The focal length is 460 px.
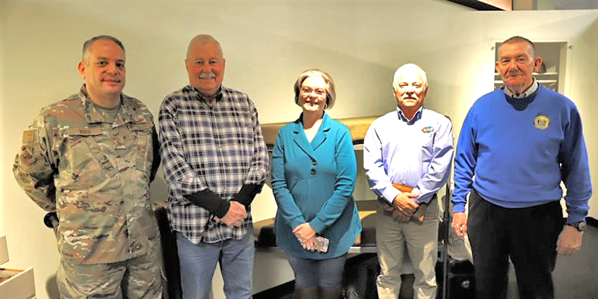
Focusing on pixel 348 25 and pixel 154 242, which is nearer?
pixel 154 242

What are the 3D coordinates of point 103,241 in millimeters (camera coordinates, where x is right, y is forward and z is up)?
(-899, 2133, -424)

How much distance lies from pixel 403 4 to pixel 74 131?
2.30 metres

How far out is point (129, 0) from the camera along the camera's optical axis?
9.26ft

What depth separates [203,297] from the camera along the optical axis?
2.40 metres

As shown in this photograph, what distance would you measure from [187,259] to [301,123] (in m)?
0.92

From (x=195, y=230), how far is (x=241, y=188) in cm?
30

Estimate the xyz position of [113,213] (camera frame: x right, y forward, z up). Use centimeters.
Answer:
(-86, 215, -30)

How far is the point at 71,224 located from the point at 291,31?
6.09ft

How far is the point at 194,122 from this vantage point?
2305 millimetres

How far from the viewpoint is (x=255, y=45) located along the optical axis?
10.3 ft

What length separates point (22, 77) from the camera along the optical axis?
104 inches

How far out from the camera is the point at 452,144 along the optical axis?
8.30 feet

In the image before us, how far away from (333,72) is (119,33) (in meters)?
1.43

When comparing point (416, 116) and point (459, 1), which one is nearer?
point (416, 116)

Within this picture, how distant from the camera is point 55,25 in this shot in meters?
2.68

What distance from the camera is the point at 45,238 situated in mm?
2762

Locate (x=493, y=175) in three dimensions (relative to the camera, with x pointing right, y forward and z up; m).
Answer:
(0.99, 2.35, -0.13)

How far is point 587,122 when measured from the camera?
3004 millimetres

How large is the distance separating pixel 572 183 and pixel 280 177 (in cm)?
146
